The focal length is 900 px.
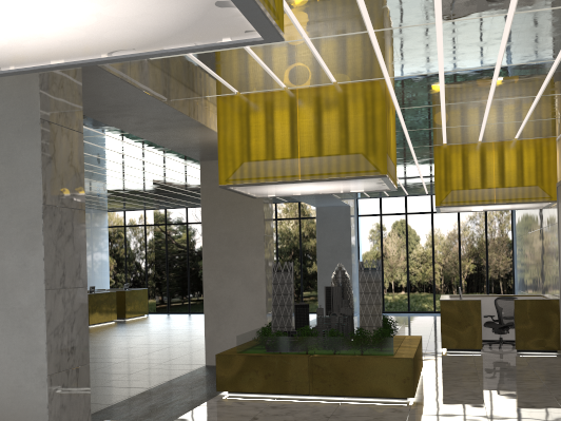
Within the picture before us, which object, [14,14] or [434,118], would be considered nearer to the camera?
[14,14]

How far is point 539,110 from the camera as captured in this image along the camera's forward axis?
22.5 metres

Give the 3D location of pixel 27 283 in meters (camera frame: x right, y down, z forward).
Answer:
(-2.88, 0.83, 10.18)

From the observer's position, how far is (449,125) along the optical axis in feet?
78.7

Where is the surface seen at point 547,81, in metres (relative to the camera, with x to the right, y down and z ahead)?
(4.84, -2.38, 19.23)

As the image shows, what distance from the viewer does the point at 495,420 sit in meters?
15.8

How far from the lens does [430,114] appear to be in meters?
22.1

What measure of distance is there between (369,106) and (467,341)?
1193 cm

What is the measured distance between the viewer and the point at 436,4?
13.0 meters

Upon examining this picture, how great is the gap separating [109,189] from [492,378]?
779 inches

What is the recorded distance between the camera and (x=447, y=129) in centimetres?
2474

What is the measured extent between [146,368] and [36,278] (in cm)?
1317

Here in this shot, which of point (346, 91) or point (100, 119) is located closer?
point (100, 119)

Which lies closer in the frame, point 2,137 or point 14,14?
point 14,14

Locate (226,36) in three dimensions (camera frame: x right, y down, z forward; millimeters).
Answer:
(-371, -1182, 6333)

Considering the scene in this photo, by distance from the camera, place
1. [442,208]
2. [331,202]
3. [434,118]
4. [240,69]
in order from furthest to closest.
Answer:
1. [331,202]
2. [442,208]
3. [434,118]
4. [240,69]

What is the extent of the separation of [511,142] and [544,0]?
15.1 meters

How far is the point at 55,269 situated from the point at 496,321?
21.2m

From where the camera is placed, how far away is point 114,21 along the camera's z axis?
18.7 ft

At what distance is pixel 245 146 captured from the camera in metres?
17.9

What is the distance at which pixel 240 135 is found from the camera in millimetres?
17941

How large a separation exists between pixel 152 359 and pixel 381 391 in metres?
9.39

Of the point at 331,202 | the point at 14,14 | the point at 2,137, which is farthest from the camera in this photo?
the point at 331,202
